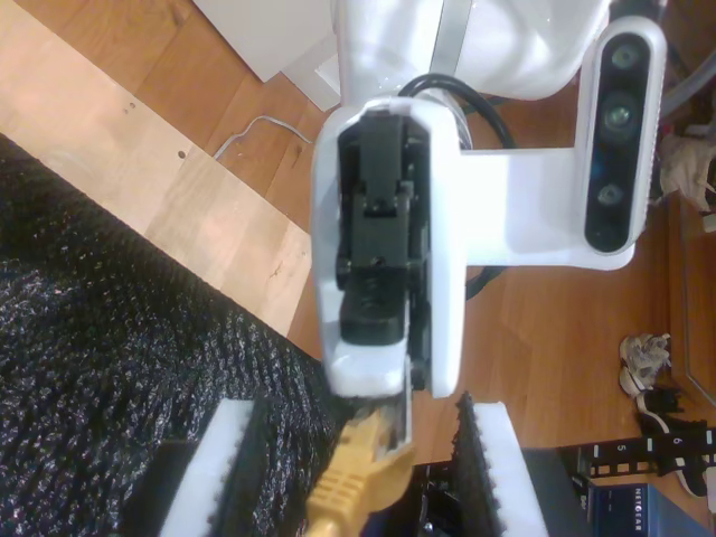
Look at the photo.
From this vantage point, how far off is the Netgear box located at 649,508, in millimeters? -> 502
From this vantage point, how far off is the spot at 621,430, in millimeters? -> 2969
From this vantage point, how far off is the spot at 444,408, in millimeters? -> 2137
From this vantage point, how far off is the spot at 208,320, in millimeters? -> 525
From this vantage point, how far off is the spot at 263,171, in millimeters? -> 1933
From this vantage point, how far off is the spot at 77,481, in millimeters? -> 432
